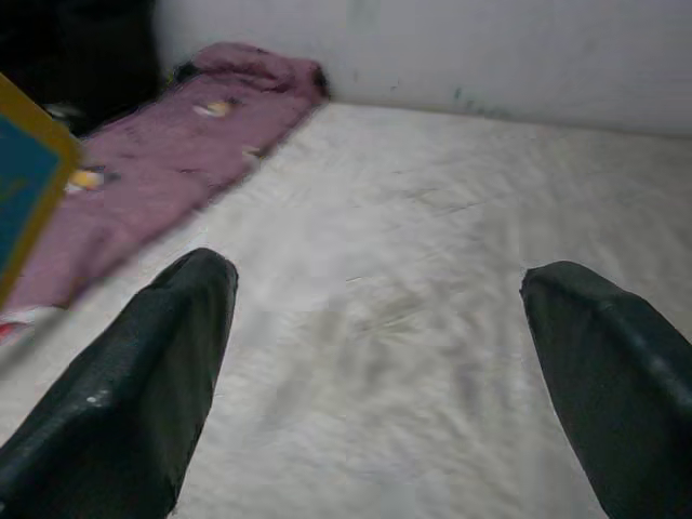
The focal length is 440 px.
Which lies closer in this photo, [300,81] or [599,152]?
[599,152]

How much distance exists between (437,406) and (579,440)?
0.424m

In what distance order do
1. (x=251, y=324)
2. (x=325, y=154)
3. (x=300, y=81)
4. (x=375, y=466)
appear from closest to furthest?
(x=375, y=466) < (x=251, y=324) < (x=325, y=154) < (x=300, y=81)

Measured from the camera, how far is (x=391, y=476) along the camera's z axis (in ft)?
1.368

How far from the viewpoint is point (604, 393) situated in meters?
0.072

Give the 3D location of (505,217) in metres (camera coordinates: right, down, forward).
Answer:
(0.290, -0.070, 0.808)

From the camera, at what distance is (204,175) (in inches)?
34.48

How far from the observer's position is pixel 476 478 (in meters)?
0.417

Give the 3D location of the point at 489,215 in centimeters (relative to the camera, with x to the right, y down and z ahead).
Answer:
(26.2, -7.4, 81.4)

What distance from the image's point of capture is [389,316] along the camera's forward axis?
23.38 inches

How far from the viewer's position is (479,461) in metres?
0.430

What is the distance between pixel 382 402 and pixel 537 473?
0.540ft

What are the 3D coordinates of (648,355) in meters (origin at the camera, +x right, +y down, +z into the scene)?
(0.044, 0.014, 0.064)

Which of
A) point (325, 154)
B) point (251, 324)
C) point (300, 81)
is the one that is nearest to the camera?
point (251, 324)

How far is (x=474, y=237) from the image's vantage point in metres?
0.753

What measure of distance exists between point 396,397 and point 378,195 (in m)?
0.469

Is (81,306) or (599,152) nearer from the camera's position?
(81,306)

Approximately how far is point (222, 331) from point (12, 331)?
58.1cm

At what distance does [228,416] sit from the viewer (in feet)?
1.529

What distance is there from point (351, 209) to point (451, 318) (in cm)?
31.7

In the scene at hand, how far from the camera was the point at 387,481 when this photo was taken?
41.3 cm

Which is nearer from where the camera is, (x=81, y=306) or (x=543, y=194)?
(x=81, y=306)

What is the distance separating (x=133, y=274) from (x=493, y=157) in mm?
804
